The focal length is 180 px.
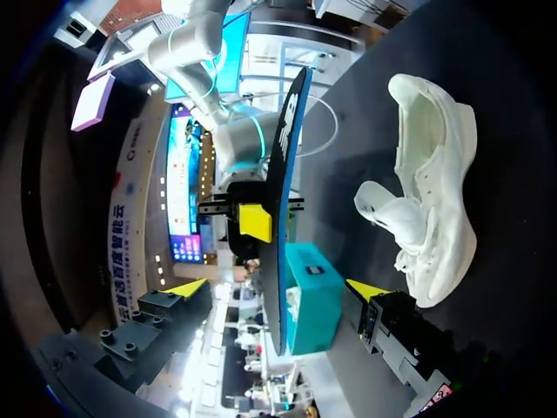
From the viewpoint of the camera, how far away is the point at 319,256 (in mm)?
655

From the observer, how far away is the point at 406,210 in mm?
116

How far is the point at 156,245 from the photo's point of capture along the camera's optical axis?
551.5 centimetres

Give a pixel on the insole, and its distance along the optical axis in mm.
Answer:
(284, 192), 112 mm

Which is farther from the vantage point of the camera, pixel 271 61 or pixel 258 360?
pixel 258 360

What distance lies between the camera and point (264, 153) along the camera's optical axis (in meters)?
0.379

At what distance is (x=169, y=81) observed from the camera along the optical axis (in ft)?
3.609

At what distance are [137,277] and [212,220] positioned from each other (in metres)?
3.557

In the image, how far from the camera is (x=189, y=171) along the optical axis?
19.572 ft

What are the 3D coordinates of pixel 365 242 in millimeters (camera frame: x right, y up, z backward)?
(211, -70, -403)

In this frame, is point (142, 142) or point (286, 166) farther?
point (142, 142)

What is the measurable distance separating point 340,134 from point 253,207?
1.607ft

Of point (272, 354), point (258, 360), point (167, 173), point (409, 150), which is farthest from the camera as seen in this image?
point (167, 173)

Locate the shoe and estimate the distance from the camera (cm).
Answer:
(427, 200), 12.8 cm

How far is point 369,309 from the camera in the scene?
0.225 feet

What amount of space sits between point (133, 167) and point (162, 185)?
5.075 ft

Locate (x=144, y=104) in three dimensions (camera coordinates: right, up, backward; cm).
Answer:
(-422.7, 348.7, -396.5)

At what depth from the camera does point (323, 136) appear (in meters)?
0.670

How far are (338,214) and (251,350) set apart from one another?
5.723 metres
